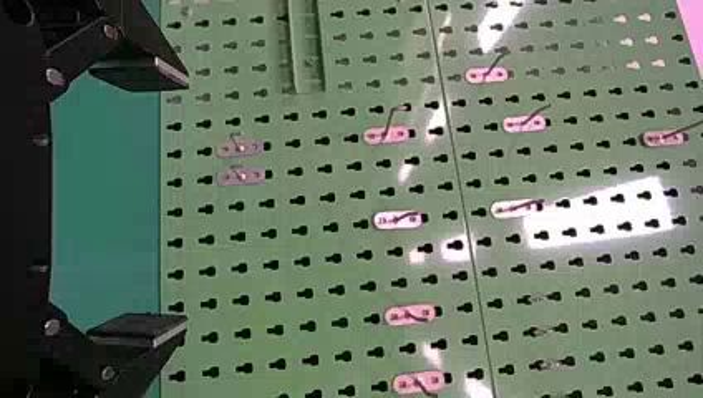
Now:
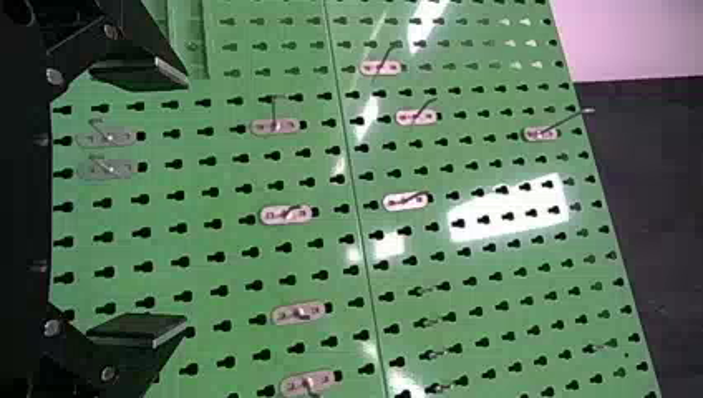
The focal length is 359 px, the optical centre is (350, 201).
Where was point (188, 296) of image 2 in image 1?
[308, 293]
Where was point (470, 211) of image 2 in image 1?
[582, 220]
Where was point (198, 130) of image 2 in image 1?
[315, 140]
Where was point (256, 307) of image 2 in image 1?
[369, 307]
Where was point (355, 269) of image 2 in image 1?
[464, 275]
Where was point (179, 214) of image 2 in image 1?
[301, 218]
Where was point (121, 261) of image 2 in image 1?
[253, 259]
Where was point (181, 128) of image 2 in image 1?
[301, 138]
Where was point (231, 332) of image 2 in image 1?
[347, 329]
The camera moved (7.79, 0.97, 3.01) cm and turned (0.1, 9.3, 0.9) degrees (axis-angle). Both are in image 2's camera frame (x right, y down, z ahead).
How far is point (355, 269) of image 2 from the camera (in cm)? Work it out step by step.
Match in image 1: (464, 275)
Lens distortion: small
Without the rotation = (464, 275) rotated by (-0.1, -9.3, -0.9) degrees = (404, 272)
Shift in x = 404 - 355 = 49 px
Pixels from centre = 404 - 350 = 54 px
Depth = (focal length × move right - pixels from centre × move ahead) / shift = (359 × 7.79 - 54 × 3.01) / 49 = (2796.61 - 162.54) / 49 = 2634.07 / 49 = 53.8 cm
